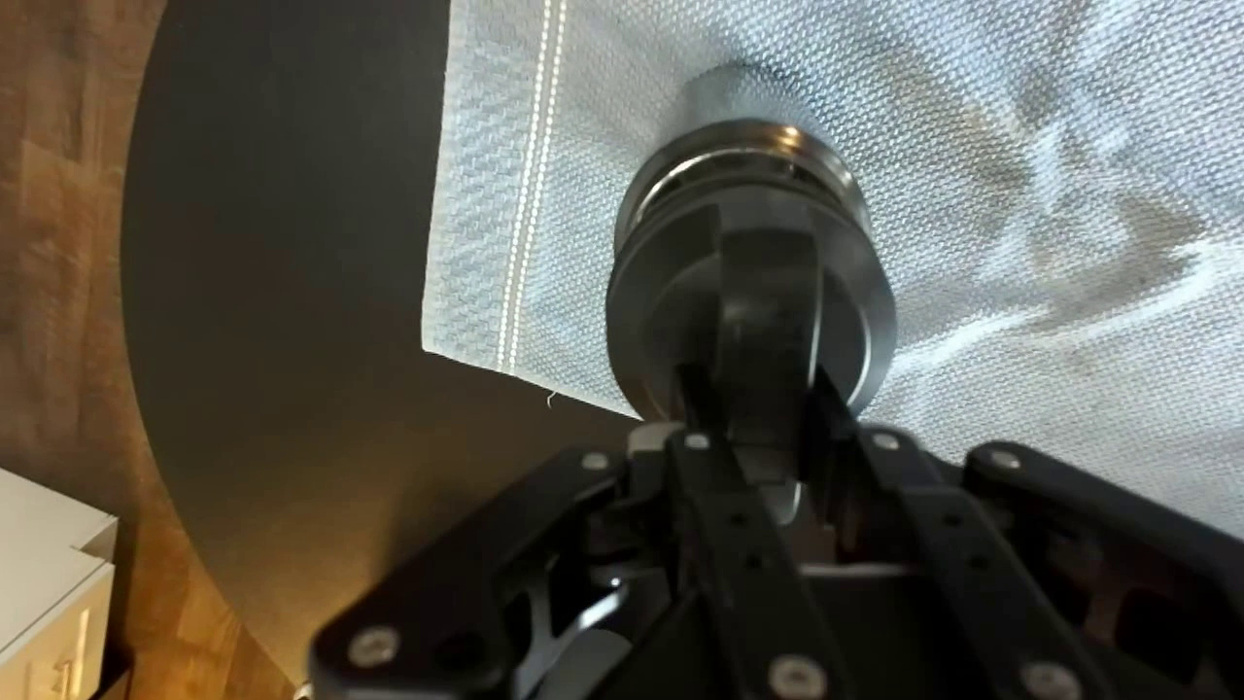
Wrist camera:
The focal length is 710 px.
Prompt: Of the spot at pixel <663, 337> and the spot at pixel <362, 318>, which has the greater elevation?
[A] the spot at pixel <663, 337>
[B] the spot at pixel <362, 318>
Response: [A]

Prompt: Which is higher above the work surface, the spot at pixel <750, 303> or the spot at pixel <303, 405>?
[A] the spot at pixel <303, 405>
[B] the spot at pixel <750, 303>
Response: [B]

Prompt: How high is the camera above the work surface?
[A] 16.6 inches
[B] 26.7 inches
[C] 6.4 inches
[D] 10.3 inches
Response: [A]

